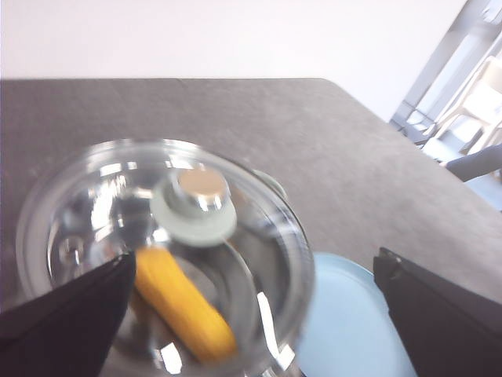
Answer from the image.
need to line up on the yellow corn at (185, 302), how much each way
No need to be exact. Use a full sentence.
Depth aside, aligning with the yellow corn at (185, 302) needs a move of 2 inches left and 5 inches down.
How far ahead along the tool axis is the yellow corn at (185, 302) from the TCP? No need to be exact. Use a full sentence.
The approach depth from the fingertips to the yellow corn at (185, 302) is about 6 inches.
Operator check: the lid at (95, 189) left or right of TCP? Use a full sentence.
In the photo, the lid at (95, 189) is found to the left of the gripper.
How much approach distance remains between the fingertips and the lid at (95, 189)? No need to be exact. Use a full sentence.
The remaining forward travel before the fingers are even with the lid at (95, 189) is 8 inches.
